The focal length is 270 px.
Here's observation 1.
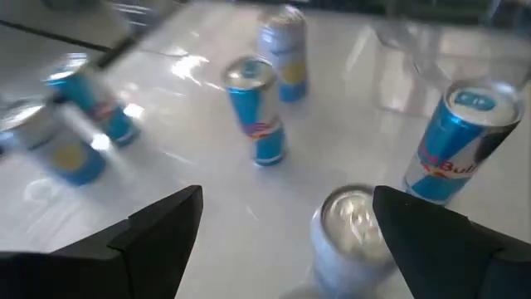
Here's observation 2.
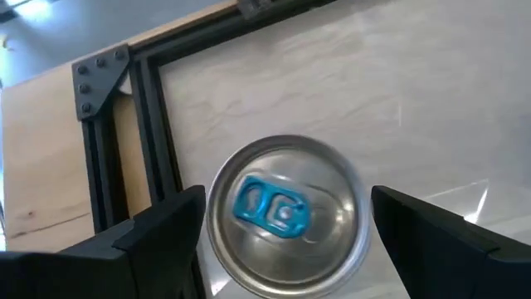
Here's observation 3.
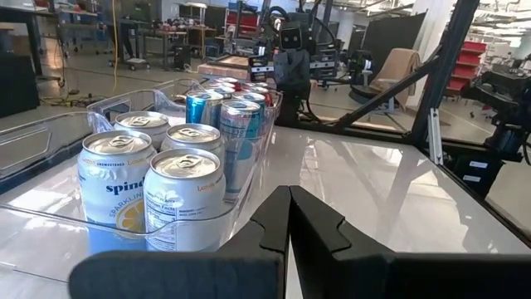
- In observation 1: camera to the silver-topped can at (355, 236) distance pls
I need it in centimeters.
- 17.4 cm or so.
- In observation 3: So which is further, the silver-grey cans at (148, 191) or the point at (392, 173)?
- I'd go with the point at (392, 173).
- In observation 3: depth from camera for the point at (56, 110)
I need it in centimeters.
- I'd say 301.8 cm.
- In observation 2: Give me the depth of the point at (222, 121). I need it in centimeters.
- I'd say 24.7 cm.
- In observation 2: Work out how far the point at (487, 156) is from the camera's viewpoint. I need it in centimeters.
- 20.0 cm.
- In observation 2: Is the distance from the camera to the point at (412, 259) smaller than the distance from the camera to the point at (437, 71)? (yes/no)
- yes
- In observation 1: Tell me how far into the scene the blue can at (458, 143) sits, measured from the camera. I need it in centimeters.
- 20.8 cm, roughly.
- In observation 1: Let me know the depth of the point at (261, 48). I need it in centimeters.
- Roughly 35.3 cm.
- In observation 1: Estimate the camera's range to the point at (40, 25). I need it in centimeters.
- Its depth is about 285.5 cm.
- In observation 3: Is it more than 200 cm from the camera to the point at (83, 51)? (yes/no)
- yes
